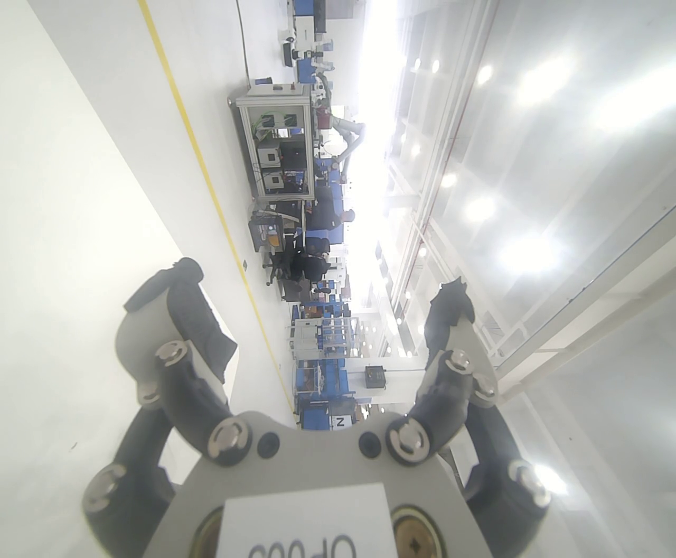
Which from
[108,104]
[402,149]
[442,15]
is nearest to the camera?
[108,104]

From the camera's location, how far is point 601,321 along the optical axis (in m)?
2.424

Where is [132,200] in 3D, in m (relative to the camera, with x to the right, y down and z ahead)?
(-0.347, -0.138, 0.424)

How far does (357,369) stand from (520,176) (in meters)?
4.810

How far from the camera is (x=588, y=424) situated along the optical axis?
129.90 inches

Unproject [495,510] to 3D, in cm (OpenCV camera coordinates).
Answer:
(4.8, 6.5, 6.6)

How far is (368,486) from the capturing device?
58mm

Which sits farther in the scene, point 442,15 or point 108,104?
point 442,15

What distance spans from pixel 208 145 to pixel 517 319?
469.3cm

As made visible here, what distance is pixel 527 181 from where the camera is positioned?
11.296 feet

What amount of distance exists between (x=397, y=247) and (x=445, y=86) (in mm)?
3647

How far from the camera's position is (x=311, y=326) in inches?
220.97

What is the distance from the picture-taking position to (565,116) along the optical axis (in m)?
2.752

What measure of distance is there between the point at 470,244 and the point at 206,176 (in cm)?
472.5

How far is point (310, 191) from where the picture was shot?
3.156 m

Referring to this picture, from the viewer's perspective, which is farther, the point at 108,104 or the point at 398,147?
the point at 398,147

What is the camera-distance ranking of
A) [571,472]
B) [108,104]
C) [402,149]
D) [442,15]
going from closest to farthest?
[108,104]
[571,472]
[442,15]
[402,149]

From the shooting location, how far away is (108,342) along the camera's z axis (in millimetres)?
354

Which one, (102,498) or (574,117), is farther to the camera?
(574,117)

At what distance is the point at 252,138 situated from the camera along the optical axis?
8.567 feet

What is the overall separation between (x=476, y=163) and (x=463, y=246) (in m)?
1.563

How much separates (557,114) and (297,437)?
14.607ft

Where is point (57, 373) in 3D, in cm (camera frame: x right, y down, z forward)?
(-32.3, 11.6, 28.4)
